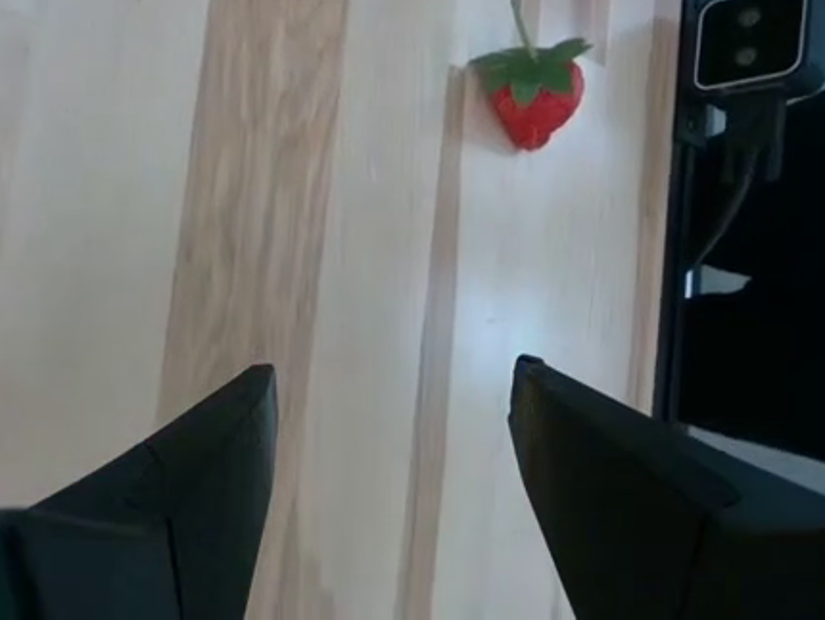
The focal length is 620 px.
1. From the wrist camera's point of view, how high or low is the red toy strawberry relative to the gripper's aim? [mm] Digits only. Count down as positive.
-47
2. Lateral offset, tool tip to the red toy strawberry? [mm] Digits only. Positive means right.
58
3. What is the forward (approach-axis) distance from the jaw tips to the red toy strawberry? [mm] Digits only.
126
